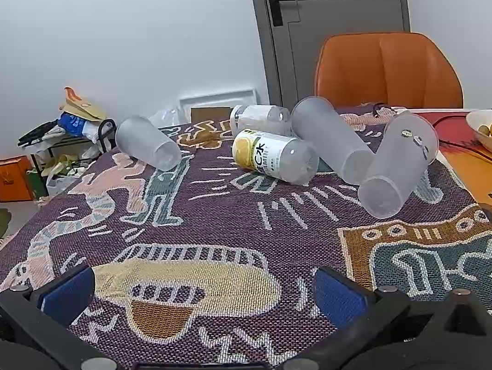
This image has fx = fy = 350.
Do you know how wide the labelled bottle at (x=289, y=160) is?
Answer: About 2.3 in
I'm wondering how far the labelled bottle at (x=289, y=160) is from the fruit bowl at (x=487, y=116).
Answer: About 17.8 in
